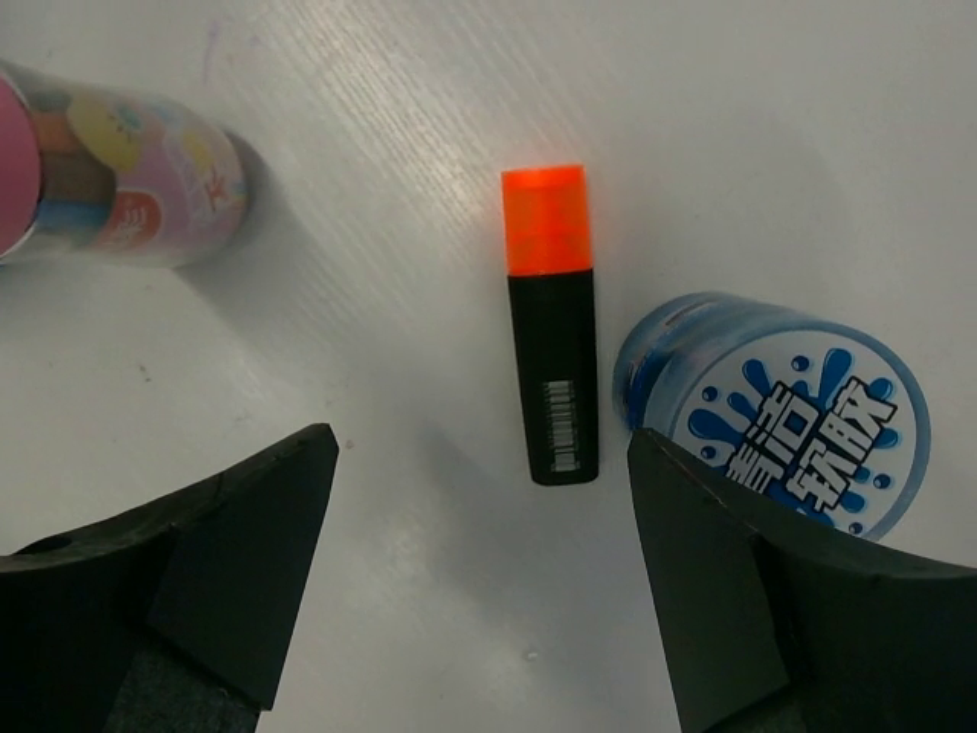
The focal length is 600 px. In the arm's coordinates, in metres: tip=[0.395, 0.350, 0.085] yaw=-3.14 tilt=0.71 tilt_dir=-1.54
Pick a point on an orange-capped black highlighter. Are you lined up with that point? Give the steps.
Orange-capped black highlighter: at (551, 344)
Spot straight below the gripper: (491, 388)
Error right in the picture ~ 0.020 m
Error up in the picture ~ 0.018 m
Picture right, in the arm's axes = (cos(yaw), sin(yaw)) = (cos(-3.14), sin(-3.14)) = (-1.000, -0.002)
Picture up, in the arm's axes = (-sin(yaw), cos(yaw)) = (0.002, -1.000)
Move = error right * picture right + error up * picture up = 0.020 * (-1.000, -0.002) + 0.018 * (0.002, -1.000) = (-0.020, -0.018) m
Target = tip + move = (0.395, 0.350) + (-0.020, -0.018) = (0.375, 0.332) m
Distance to move = sqrt((-0.020)**2 + (-0.018)**2) = 0.027 m
Lined up (within 0.02 m)? 0.027 >= 0.02, so no
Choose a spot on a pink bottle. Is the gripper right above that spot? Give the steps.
Pink bottle: at (122, 176)
Spot straight below the gripper: (491, 388)
Error right in the picture ~ -0.081 m
Error up in the picture ~ 0.062 m
Picture right, in the arm's axes = (cos(yaw), sin(yaw)) = (cos(-3.14), sin(-3.14)) = (-1.000, -0.002)
Picture up, in the arm's axes = (-sin(yaw), cos(yaw)) = (0.002, -1.000)
Move = error right * picture right + error up * picture up = -0.081 * (-1.000, -0.002) + 0.062 * (0.002, -1.000) = (0.081, -0.062) m
Target = tip + move = (0.395, 0.350) + (0.081, -0.062) = (0.476, 0.288) m
Distance to move = sqrt(0.081**2 + (-0.062)**2) = 0.102 m
Lined up (within 0.02 m)? 0.102 >= 0.02, so no
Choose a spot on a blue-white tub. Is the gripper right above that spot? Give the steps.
Blue-white tub: at (779, 413)
Spot straight below the gripper: (491, 388)
Error right in the picture ~ 0.071 m
Error up in the picture ~ 0.009 m (measured parallel to the ground, though from here the point appears below the landing spot)
Picture right, in the arm's axes = (cos(yaw), sin(yaw)) = (cos(-3.14), sin(-3.14)) = (-1.000, -0.002)
Picture up, in the arm's axes = (-sin(yaw), cos(yaw)) = (0.002, -1.000)
Move = error right * picture right + error up * picture up = 0.071 * (-1.000, -0.002) + 0.009 * (0.002, -1.000) = (-0.071, -0.009) m
Target = tip + move = (0.395, 0.350) + (-0.071, -0.009) = (0.324, 0.341) m
Distance to move = sqrt((-0.071)**2 + (-0.009)**2) = 0.072 m
Lined up (within 0.02 m)? 0.072 >= 0.02, so no
